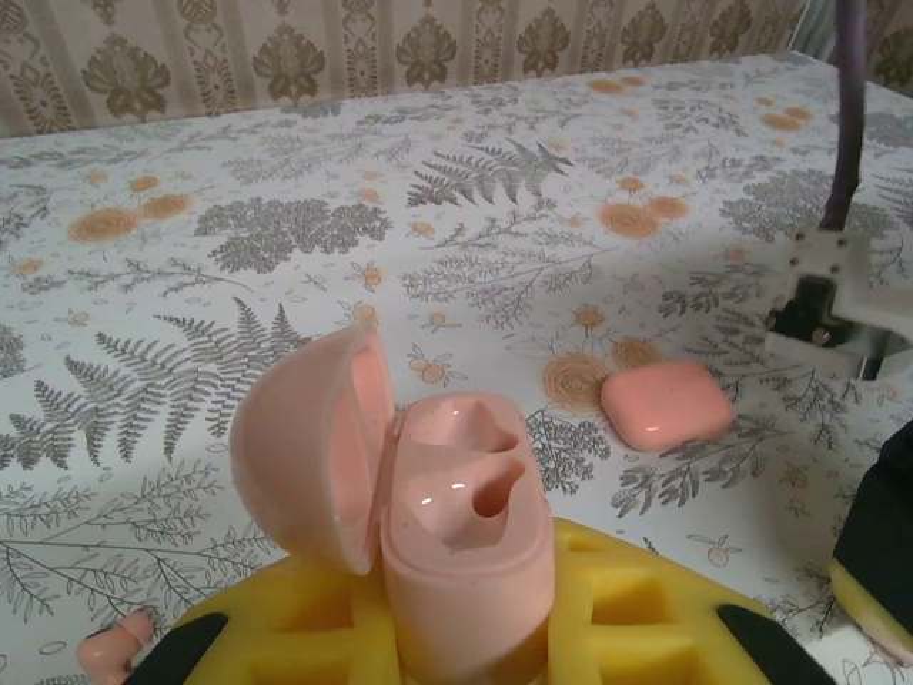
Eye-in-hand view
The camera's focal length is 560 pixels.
Q: the coral-pink rounded block @ (664, 406), width
A: approximately 0.041 meters
Q: Longest visible extent of the coral-pink rounded block @ (664, 406)?
A: approximately 0.058 meters
Q: Pick the farther one: the coral-pink rounded block @ (664, 406) or the lid.
A: the coral-pink rounded block
